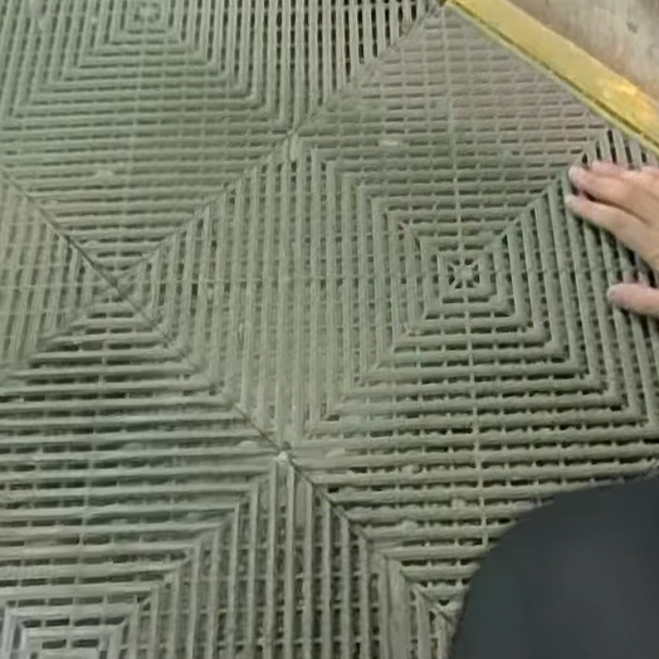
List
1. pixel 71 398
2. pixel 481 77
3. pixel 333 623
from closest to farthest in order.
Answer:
pixel 333 623
pixel 71 398
pixel 481 77

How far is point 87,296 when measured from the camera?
0.693 metres

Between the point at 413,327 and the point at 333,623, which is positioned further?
the point at 413,327

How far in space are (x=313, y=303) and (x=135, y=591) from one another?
247 mm

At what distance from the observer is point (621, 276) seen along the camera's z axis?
0.671m

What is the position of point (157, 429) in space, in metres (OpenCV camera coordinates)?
(-0.128, 0.072, 0.653)

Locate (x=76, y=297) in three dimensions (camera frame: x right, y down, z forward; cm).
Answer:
(-20.5, -2.9, 69.3)

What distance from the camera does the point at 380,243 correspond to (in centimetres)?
69.8

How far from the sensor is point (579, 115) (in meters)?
0.726

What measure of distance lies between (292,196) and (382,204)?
0.080 m

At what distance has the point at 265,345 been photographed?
2.215ft

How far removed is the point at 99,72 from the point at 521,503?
536 mm

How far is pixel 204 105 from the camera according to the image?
0.756 m

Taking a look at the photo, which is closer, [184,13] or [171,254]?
[171,254]

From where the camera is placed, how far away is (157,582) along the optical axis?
61.8 cm

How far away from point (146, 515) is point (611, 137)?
0.497 meters

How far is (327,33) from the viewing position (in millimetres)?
785

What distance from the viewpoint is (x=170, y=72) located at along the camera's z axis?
767 millimetres

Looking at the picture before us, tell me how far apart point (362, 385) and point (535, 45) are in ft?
1.211

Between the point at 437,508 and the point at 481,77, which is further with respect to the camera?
the point at 481,77

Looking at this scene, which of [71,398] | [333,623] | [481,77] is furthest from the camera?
[481,77]

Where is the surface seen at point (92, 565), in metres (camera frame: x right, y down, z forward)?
(-0.166, 0.163, 0.624)

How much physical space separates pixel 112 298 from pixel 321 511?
24.1cm
